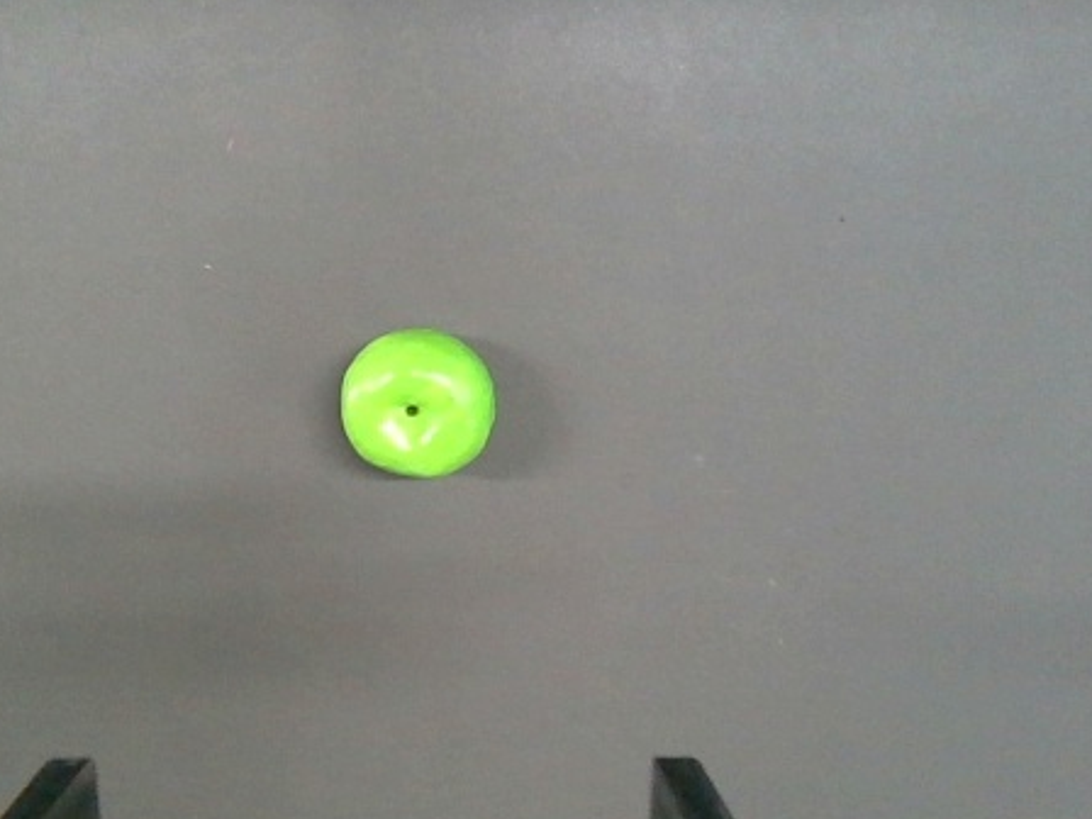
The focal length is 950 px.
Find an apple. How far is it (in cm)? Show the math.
Location: (420, 405)
Edge pixels: (342, 403), (493, 403)
Size in pixels = 493 - 342 = 151 px
Physical size: about 7.6 cm
Depth = focal length * physical size / size in pixels = 950 * 7.6 / 151 = 47.8 cm
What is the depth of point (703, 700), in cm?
56.5
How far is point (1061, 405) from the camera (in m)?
0.512
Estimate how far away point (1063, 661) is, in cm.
54.9
